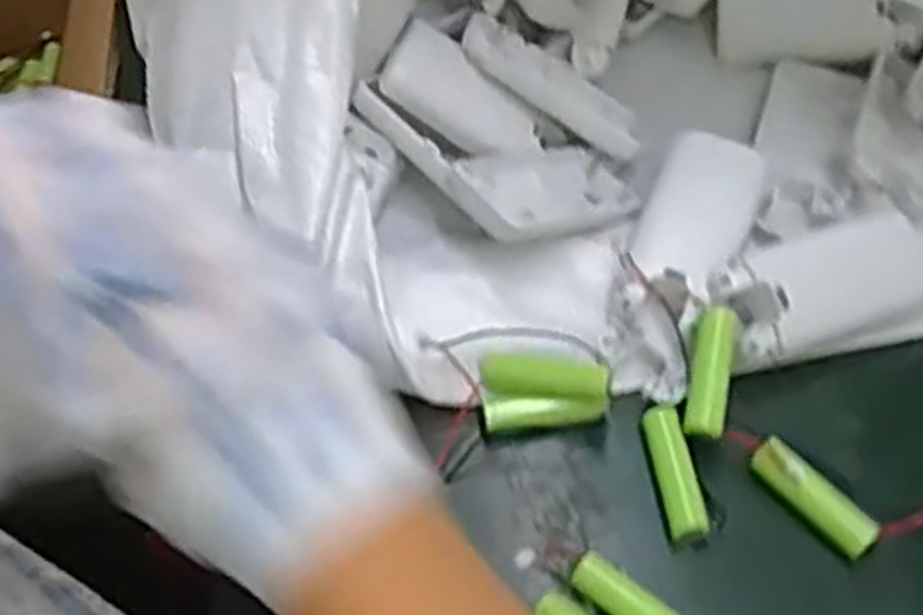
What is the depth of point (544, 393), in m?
0.426
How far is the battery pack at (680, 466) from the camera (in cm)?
41.5
